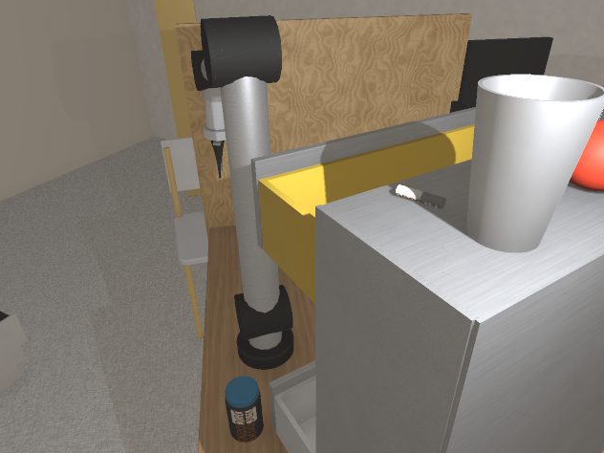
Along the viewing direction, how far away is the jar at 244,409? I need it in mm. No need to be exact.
approx. 708 millimetres
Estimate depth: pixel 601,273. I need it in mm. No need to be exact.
approx. 330 millimetres
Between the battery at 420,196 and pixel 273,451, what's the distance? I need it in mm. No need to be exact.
approx. 569 millimetres
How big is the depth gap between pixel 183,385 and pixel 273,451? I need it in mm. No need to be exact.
approx. 1081 millimetres
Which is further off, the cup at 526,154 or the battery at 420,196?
the battery
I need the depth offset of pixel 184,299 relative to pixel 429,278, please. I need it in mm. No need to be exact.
approx. 2006 millimetres
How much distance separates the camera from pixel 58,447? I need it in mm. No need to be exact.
approx. 1593 millimetres
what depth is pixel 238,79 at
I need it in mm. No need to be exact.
approx. 622 millimetres
